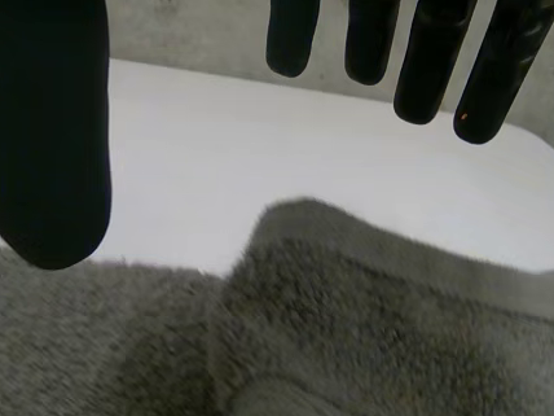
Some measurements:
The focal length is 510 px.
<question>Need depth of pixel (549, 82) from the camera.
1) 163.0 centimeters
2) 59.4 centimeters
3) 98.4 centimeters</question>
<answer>2</answer>
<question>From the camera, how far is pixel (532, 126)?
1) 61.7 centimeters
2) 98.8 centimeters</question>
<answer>1</answer>
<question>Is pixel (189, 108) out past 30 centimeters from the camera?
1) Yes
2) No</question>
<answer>1</answer>
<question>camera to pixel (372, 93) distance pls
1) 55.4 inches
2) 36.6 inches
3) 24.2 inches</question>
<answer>3</answer>
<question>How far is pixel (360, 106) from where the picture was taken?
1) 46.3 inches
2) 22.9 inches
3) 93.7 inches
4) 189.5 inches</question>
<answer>2</answer>
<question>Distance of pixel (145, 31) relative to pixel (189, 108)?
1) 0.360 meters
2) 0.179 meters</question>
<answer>2</answer>
